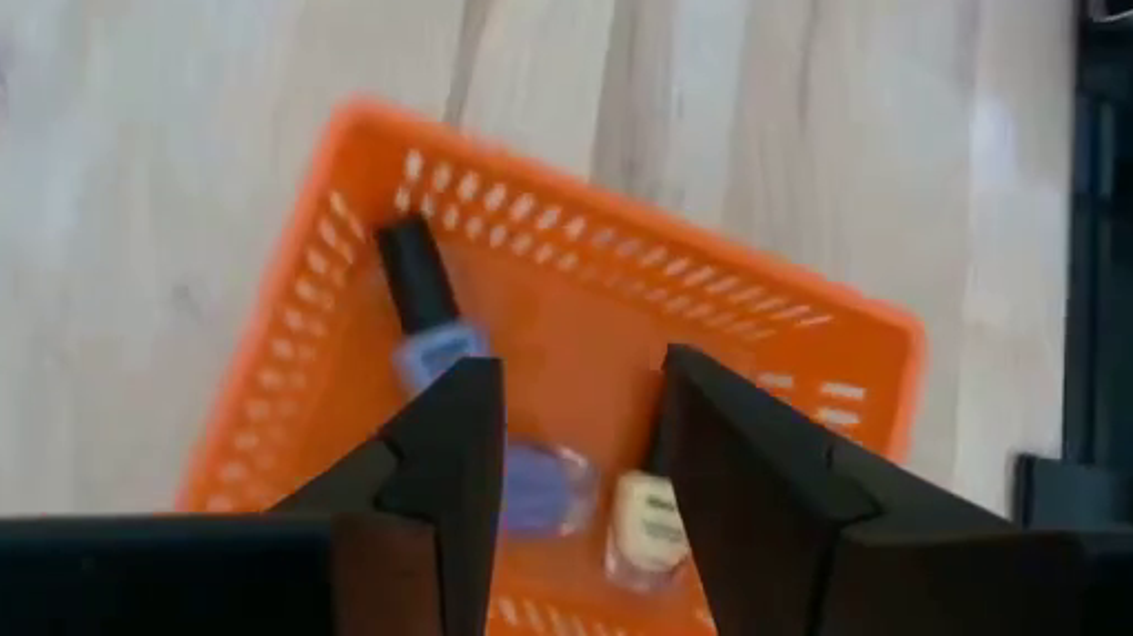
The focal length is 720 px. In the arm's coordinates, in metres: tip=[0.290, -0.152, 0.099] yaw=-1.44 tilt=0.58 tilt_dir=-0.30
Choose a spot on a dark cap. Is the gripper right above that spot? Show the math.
Dark cap: pixel (431, 320)
Going straight down, the gripper lands at: (457, 370)
Error right in the image ≈ -0.011 m
Error up in the image ≈ 0.013 m
Image right, in the arm's axes = (cos(yaw), sin(yaw)) = (cos(-1.44), sin(-1.44)) = (0.130, -0.991)
Image up, in the arm's axes = (-sin(yaw), cos(yaw)) = (0.991, 0.130)
Move = error right × image right + error up × image up = -0.011 × (0.130, -0.991) + 0.013 × (0.991, 0.130) = (0.011, 0.013) m
Goal = tip + move = (0.290, -0.152) + (0.011, 0.013) = (0.301, -0.139) m
Distance to move = √(0.011² + 0.013²) = 0.017 m
Lined up (within 0.02 m)? 0.017 < 0.02, so yes
